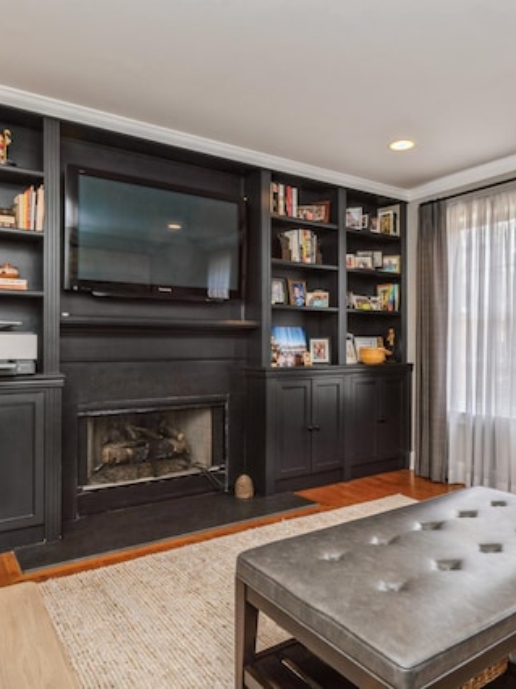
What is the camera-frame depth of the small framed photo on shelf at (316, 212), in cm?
411.7
